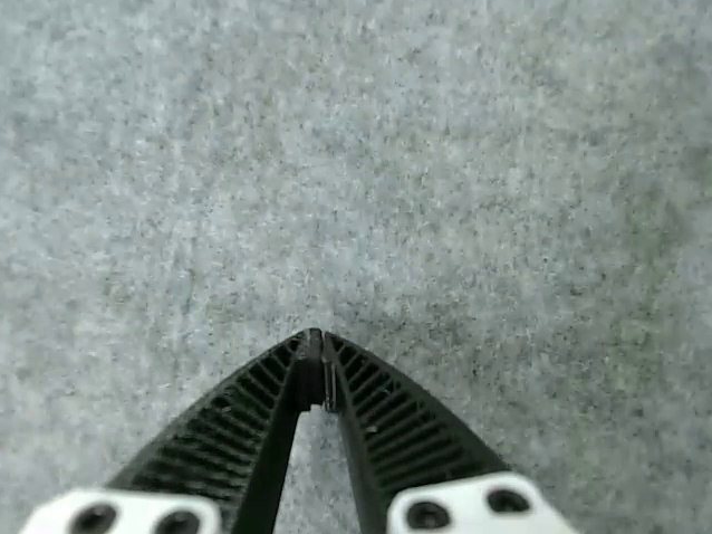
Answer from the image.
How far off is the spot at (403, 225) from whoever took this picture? Approx. 130 millimetres
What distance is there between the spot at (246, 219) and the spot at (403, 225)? Approx. 42 millimetres
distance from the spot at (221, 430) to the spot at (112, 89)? Approx. 104 millimetres
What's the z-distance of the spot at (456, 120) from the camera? Approx. 130 millimetres
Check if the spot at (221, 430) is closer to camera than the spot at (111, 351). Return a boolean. True
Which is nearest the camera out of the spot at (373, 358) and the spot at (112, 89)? The spot at (373, 358)
